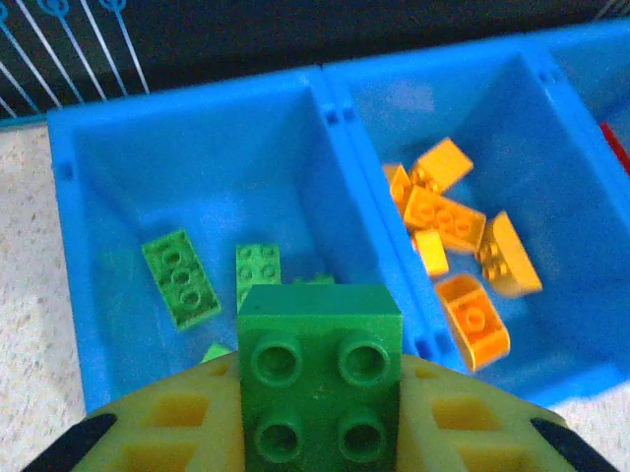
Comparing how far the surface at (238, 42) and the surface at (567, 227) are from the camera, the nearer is the surface at (567, 227).
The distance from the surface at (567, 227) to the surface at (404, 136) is 13.6 cm.
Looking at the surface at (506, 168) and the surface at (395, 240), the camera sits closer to the surface at (395, 240).
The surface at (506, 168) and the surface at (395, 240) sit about 15.8 cm from each other.
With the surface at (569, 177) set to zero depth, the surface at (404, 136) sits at 6.4 cm.
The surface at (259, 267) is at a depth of 27.2 cm.
